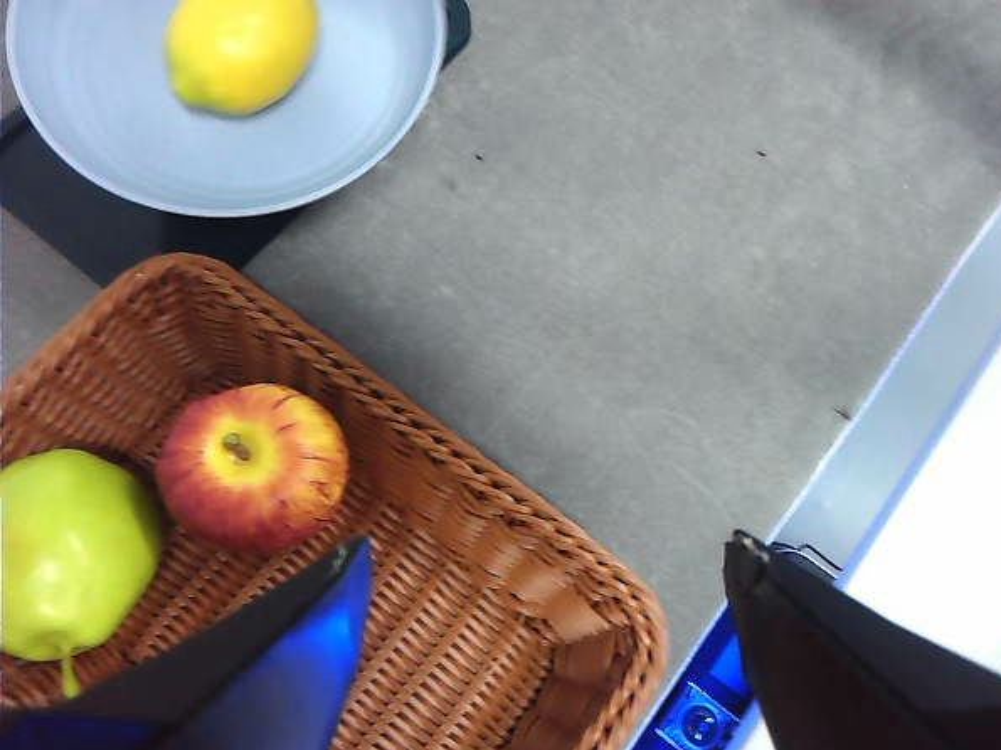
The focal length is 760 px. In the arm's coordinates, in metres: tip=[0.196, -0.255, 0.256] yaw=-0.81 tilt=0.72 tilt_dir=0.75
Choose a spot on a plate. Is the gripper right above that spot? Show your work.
Plate: at (100, 116)
Where the gripper would land: (547, 646)
Error right in the picture ≈ -0.255 m
Error up in the picture ≈ 0.290 m
Picture right, in the arm's axes = (cos(yaw), sin(yaw)) = (cos(-0.81), sin(-0.81)) = (0.689, -0.724)
Picture up, in the arm's axes = (-sin(yaw), cos(yaw)) = (0.724, 0.689)
Move = error right · picture right + error up · picture up = -0.255 · (0.689, -0.724) + 0.290 · (0.724, 0.689) = (0.034, 0.384) m
Target = tip + move = (0.196, -0.255) + (0.034, 0.384) = (0.230, 0.129) m
Length of the move = √(0.034² + 0.384²) = 0.386 m
Lined up (within 0.02 m)? 0.386 ≥ 0.02, so no
